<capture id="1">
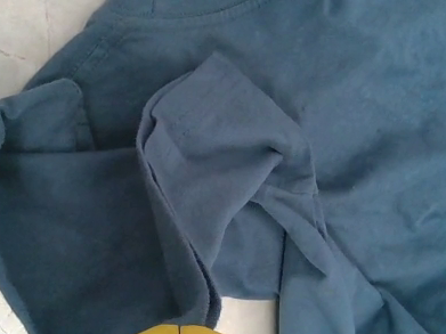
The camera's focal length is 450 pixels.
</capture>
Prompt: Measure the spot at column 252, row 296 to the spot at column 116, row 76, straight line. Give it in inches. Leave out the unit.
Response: 5.6

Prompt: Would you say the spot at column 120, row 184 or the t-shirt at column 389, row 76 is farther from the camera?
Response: t-shirt at column 389, row 76

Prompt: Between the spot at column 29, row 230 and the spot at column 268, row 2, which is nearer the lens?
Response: spot at column 29, row 230

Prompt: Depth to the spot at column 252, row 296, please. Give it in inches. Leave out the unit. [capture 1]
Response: 10.1

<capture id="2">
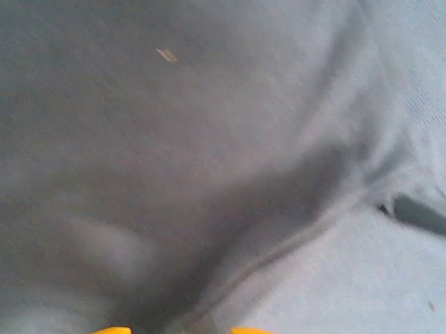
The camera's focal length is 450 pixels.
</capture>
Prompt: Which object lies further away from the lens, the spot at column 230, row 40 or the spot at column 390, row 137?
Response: spot at column 390, row 137

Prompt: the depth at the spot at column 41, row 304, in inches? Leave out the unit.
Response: 4.3

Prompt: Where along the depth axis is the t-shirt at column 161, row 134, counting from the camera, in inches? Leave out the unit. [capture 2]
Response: 4.1

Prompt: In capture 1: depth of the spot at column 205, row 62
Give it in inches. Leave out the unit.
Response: 8.5

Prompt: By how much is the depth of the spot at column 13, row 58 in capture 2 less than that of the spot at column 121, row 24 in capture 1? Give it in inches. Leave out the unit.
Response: 4.6

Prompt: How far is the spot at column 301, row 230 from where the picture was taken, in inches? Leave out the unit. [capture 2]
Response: 5.4

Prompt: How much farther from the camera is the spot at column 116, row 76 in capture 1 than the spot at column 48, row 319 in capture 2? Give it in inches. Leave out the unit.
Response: 3.5

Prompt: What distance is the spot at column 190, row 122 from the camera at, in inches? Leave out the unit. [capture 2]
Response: 4.2

